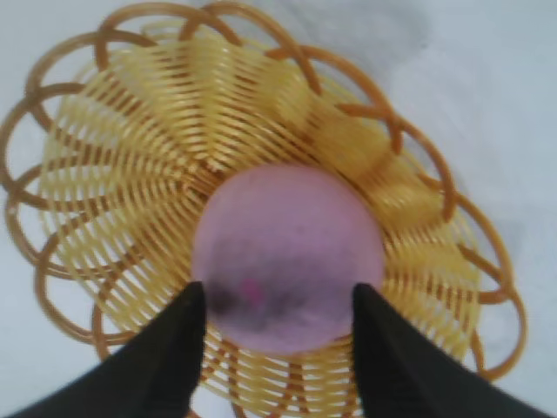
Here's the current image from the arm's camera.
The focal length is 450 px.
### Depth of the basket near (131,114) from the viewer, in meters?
0.142

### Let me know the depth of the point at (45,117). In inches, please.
5.1

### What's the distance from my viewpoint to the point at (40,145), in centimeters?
16.7

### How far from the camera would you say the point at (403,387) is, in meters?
0.080

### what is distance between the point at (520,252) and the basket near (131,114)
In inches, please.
5.9

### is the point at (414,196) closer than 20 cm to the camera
yes

